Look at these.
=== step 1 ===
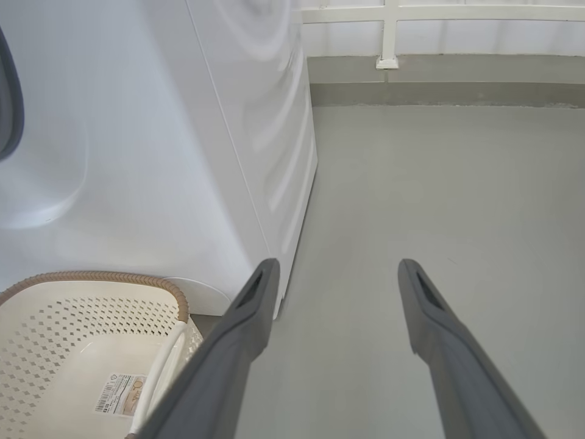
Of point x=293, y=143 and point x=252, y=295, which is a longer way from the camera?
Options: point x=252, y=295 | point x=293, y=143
point x=293, y=143
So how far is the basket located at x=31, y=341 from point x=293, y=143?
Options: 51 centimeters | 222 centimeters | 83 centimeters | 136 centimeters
51 centimeters
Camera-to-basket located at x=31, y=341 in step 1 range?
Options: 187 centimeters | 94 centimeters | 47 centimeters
47 centimeters
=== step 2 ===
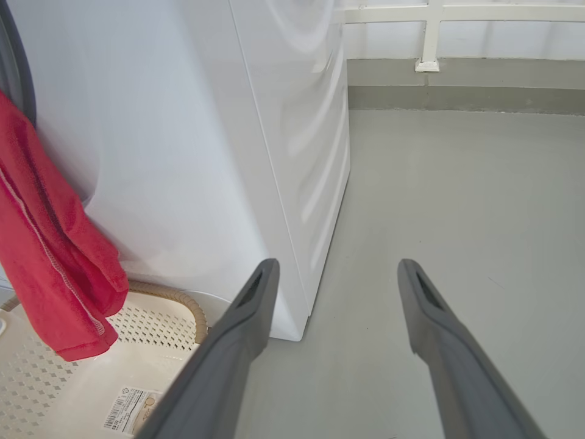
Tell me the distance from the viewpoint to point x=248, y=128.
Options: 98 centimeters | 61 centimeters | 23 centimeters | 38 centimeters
23 centimeters
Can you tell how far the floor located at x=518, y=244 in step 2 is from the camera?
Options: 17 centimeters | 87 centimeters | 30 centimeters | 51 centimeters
51 centimeters
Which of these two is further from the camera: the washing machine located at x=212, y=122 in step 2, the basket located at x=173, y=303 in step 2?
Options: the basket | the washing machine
the basket
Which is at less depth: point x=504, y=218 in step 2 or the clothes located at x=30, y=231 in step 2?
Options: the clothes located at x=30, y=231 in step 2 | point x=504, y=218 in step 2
the clothes located at x=30, y=231 in step 2
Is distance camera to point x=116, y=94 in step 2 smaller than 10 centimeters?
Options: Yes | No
No
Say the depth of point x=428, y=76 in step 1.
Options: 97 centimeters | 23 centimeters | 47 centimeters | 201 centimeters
97 centimeters
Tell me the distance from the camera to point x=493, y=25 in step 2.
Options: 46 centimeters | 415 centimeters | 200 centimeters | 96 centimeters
96 centimeters
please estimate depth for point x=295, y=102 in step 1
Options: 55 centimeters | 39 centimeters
55 centimeters
